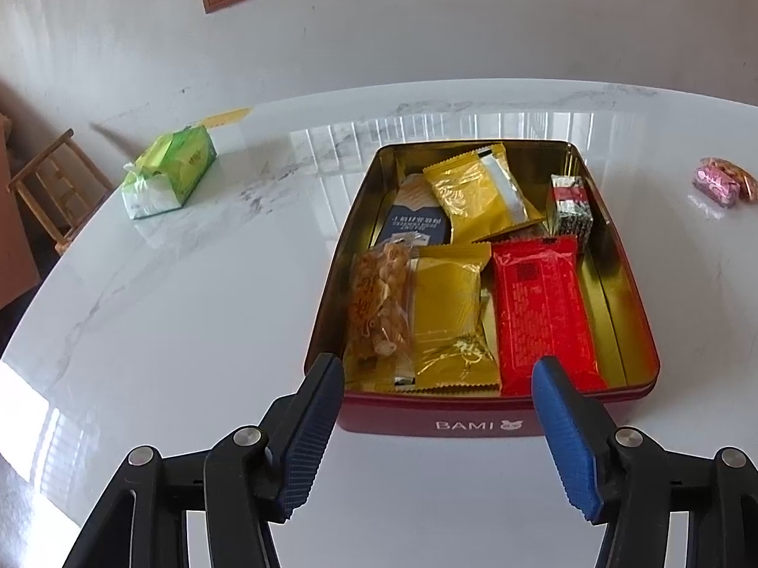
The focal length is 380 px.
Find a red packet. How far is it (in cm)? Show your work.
Position in the image: (543, 312)
Edges: (495, 321), (586, 313)
Size in pixels = √((586 - 495)² + (321 - 313)²) = 91 px
Real size ≈ 5.6 cm
Distance = focal length × real size / size in pixels = 380 × 5.6 / 91 = 23.4 cm
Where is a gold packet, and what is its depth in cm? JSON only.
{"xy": [447, 307], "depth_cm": 23.2}
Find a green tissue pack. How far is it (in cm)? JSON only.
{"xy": [168, 166], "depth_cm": 38.1}
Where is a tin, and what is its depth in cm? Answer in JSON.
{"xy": [636, 312], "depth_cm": 18.9}
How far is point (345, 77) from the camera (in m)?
1.096
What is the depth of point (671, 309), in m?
0.238
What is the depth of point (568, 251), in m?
0.252
